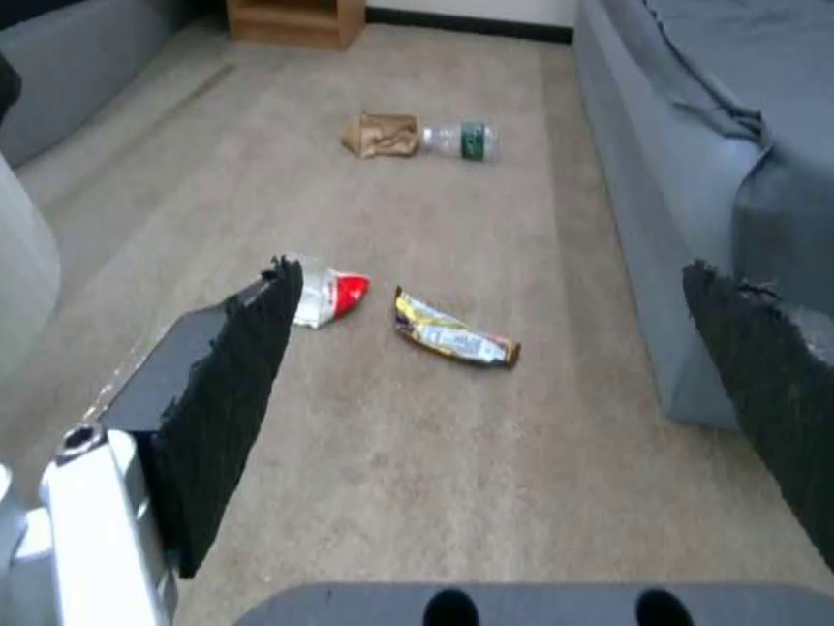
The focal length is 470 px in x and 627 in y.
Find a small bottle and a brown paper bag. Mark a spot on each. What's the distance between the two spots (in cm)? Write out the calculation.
Small bottle: pixel (471, 140), depth ≈ 110.0 cm
Brown paper bag: pixel (374, 135), depth ≈ 110.6 cm
Offset in the image plane ≈ 22.8 cm
Depth offset = 110.6 - 110.0 = 0.6 cm
Distance = √(offset in the image plane² + depth offset²) = √(22.8² + 0.6²) = 22.8 cm
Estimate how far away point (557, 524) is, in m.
0.530
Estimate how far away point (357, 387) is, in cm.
64.5
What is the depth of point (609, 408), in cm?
64.7
